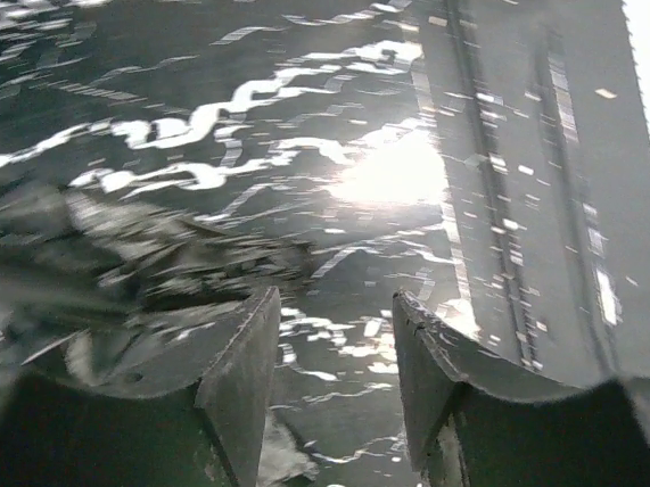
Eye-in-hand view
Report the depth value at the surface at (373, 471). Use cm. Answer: 36.1
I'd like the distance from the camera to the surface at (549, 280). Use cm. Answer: 34.1
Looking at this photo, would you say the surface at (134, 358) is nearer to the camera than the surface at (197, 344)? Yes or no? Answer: No
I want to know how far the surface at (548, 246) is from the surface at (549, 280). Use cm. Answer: 2.7
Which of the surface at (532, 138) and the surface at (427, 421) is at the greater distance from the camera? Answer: surface at (532, 138)
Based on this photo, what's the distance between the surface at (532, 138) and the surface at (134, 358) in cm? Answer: 36.5
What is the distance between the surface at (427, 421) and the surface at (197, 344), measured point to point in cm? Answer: 5.3
